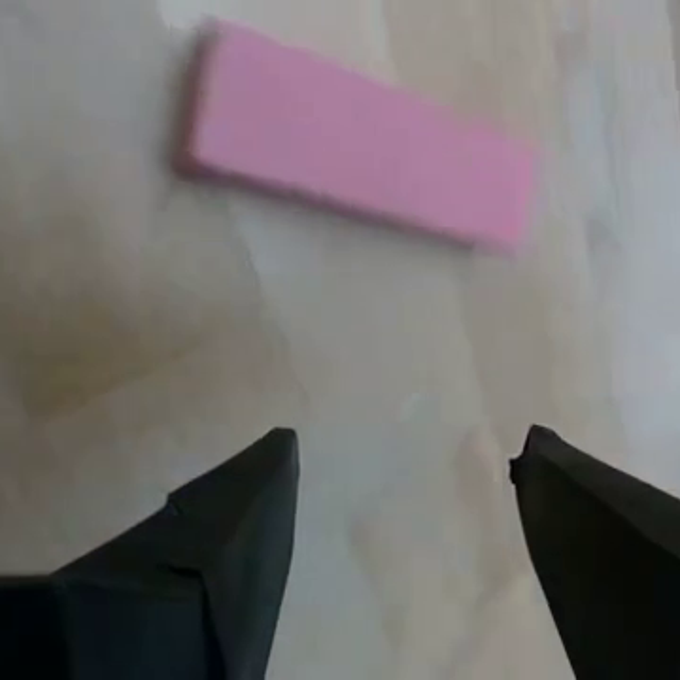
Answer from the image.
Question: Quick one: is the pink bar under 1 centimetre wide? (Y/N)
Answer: N

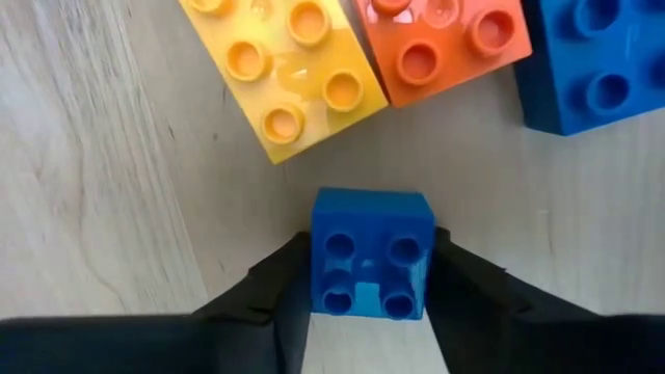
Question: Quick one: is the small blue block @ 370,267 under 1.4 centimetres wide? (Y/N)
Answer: N

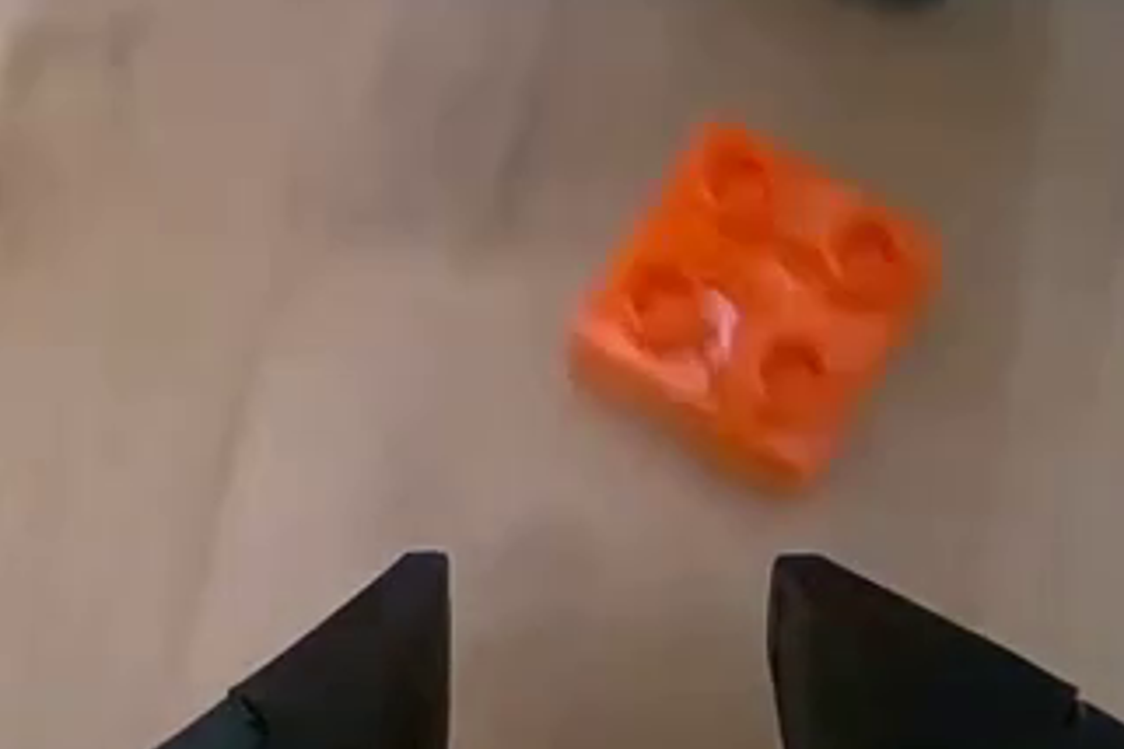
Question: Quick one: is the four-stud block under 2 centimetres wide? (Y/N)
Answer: N

